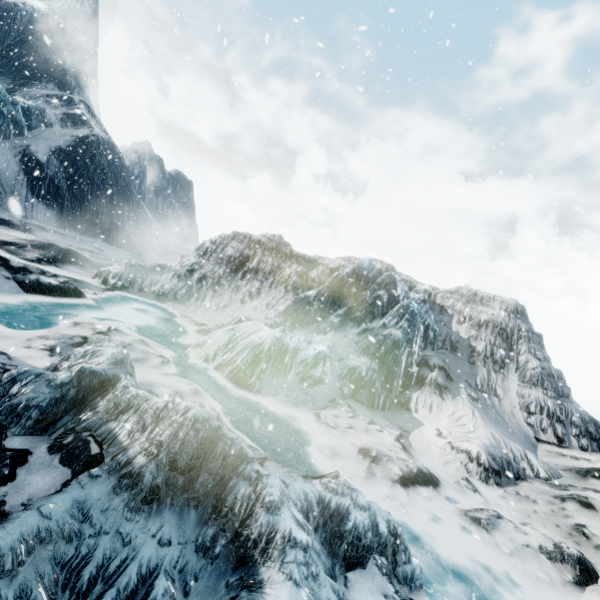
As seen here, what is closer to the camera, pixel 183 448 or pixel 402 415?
pixel 183 448

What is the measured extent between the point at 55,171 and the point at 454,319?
34984 mm

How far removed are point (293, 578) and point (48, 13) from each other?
220ft

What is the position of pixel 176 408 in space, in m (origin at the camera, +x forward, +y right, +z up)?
(3.37, -1.30, -1.14)

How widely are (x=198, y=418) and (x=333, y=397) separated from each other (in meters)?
6.20

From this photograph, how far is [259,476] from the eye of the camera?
3274 millimetres

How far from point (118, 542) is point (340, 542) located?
2162 millimetres

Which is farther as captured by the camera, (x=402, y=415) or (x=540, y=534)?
(x=402, y=415)

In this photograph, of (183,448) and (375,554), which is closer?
(183,448)

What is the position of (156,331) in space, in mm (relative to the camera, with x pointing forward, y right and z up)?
(10311, -4639, -1028)

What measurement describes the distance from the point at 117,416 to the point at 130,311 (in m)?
9.60

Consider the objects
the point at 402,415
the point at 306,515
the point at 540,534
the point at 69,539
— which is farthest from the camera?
the point at 402,415

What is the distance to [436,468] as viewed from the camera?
7.38m

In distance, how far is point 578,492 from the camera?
704cm

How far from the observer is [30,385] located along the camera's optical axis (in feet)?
11.3

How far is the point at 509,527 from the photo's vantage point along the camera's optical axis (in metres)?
5.65

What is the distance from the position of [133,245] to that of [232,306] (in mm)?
22956

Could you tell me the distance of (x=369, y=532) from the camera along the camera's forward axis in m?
3.60

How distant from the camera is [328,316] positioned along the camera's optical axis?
12949 millimetres

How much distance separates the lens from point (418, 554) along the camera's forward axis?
4.70 m

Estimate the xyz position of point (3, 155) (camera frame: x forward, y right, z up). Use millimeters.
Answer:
(26060, -24473, 11958)

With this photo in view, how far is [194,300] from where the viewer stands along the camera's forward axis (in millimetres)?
15183

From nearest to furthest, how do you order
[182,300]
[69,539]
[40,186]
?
[69,539] → [182,300] → [40,186]
